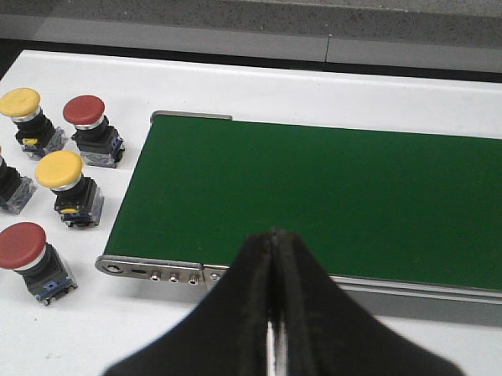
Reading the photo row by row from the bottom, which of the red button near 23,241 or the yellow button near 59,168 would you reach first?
the red button
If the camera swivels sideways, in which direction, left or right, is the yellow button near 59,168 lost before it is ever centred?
right
